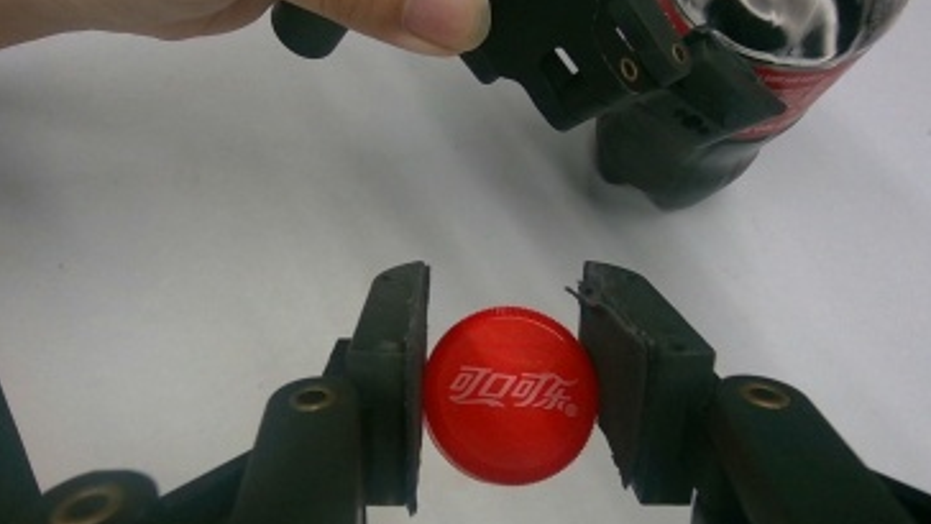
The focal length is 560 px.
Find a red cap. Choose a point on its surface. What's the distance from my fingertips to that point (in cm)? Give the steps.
Where the fingertips would meet: at (498, 308), depth ≈ 11.2 cm
Red cap: at (510, 394), depth ≈ 7.8 cm
Ahead = object depth - fingertip depth = 7.8 - 11.2 = -3.4 cm
Right of the fingertips ≈ -0.1 cm
Down from the fingertips ≈ 1.0 cm
Total distance = √(ahead² + right² + down²) = √((-3.4)² + (-0.1)² + 1.0²) = 3.5 cm
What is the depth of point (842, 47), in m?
0.137
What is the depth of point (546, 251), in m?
0.228
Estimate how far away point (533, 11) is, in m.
0.114
